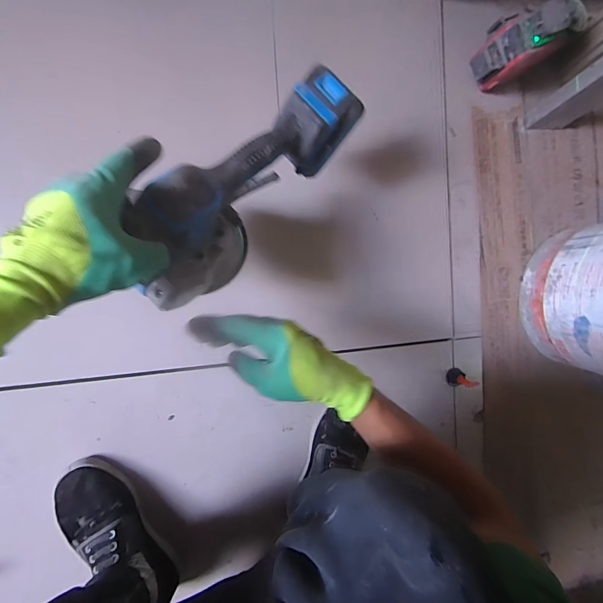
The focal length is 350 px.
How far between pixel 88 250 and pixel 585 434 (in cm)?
87.6

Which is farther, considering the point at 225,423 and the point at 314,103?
the point at 225,423

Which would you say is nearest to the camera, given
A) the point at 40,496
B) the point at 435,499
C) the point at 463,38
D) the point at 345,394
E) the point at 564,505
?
the point at 435,499

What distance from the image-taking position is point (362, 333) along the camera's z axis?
2.049 ft

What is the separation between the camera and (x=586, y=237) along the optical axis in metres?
0.559

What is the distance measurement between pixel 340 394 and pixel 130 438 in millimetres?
359

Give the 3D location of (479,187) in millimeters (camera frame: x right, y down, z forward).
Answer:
(314, -201, 610)

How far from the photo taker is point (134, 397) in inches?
20.33

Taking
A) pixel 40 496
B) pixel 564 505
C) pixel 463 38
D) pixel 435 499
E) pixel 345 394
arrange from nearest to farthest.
1. pixel 435 499
2. pixel 345 394
3. pixel 40 496
4. pixel 463 38
5. pixel 564 505

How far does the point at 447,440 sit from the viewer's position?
0.619 metres

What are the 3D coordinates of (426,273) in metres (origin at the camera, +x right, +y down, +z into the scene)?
(0.217, -0.049, 0.601)

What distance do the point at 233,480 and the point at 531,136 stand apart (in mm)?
790

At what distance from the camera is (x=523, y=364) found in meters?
0.648

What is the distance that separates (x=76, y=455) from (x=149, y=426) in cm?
10.7

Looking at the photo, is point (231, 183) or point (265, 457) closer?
point (231, 183)

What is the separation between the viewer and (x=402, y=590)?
16.7cm

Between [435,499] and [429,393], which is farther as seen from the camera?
[429,393]

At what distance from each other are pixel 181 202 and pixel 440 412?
555 millimetres

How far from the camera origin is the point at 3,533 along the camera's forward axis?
0.485 m

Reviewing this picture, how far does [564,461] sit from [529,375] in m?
0.191

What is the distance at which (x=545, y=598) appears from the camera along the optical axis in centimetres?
25.4

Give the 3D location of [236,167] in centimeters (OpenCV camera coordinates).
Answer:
(-6.7, -13.8, 35.5)

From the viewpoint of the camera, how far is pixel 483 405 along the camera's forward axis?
0.620 meters
